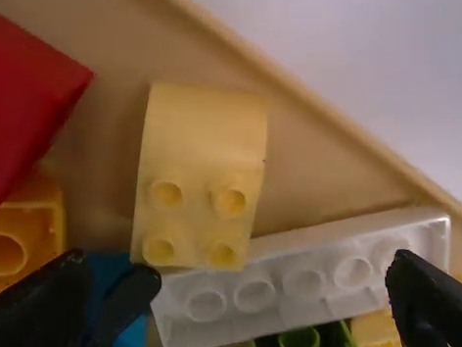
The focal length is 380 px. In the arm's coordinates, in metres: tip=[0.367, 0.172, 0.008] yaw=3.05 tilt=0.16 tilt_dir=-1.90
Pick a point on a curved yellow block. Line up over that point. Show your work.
Curved yellow block: at (200, 178)
Where the gripper would land: (236, 247)
Error right in the picture ≈ -0.009 m
Error up in the picture ≈ 0.021 m
Picture right, in the arm's axes = (cos(yaw), sin(yaw)) = (cos(3.05), sin(3.05)) = (-0.996, 0.091)
Picture up, in the arm's axes = (-sin(yaw), cos(yaw)) = (-0.091, -0.996)
Move = error right * picture right + error up * picture up = -0.009 * (-0.996, 0.091) + 0.021 * (-0.091, -0.996) = (0.007, -0.022) m
Target = tip + move = (0.367, 0.172) + (0.007, -0.022) = (0.374, 0.150) m
Distance to move = sqrt(0.007^2 + (-0.022)^2) = 0.023 m
Lined up before moving (within 0.02 m)? 0.023 >= 0.02, so no
